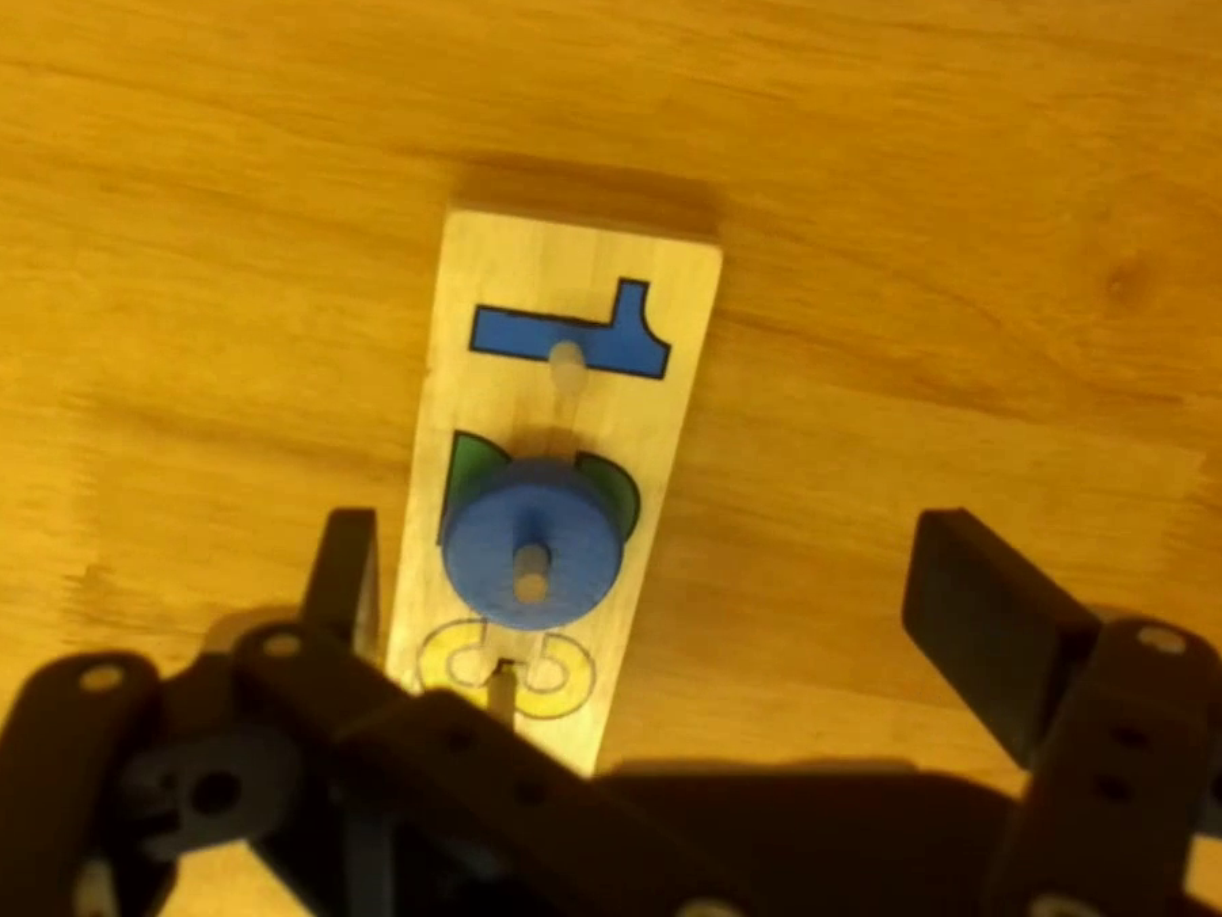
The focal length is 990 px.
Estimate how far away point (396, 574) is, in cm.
23.1
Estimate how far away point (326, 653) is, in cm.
11.3
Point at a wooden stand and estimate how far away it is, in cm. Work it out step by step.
Pixel: (634, 414)
Edge pixels: (507, 682), (590, 201)
Size in the image = sqrt((590 - 507)**2 + (682 - 201)**2) = 488 px
Actual size ~ 10.8 cm
Distance = focal length * actual size / size in the image = 990 * 10.8 / 488 = 21.9 cm
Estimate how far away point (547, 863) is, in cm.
7.4
